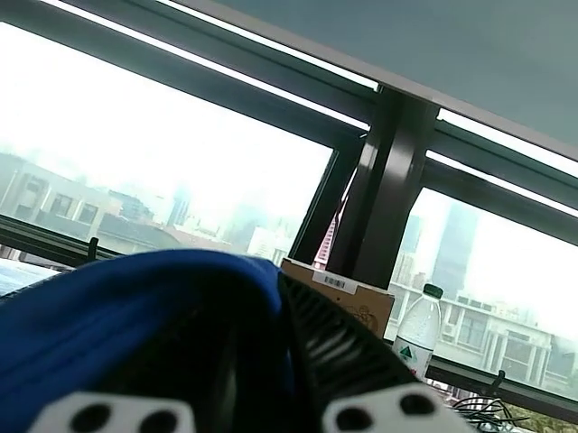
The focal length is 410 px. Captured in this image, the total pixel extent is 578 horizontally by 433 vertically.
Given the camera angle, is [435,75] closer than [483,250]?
Yes

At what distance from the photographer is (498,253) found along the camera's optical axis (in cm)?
116.7

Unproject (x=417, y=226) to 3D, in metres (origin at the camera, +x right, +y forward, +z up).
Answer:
(0.340, 1.142, -0.028)

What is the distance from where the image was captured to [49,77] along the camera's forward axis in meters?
1.109

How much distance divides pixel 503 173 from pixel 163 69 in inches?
36.81

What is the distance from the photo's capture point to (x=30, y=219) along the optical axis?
43.62 inches

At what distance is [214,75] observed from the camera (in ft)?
3.599

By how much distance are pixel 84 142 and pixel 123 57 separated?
0.253 m

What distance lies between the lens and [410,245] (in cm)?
114.1

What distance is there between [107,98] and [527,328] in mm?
1353

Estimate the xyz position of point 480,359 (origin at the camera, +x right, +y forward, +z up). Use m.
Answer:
(0.526, 1.166, -0.407)

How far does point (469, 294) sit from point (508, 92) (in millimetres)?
657

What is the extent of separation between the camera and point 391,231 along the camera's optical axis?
34.71 inches

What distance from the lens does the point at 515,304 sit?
3.857 ft

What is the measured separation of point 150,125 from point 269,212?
16.01 inches

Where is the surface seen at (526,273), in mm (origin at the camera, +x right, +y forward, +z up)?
(663, 1176, -164)

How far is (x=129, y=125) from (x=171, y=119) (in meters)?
0.114

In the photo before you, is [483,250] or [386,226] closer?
[386,226]

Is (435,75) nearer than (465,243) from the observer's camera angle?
Yes

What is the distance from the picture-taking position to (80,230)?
1.118m

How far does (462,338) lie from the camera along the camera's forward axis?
116.0 centimetres
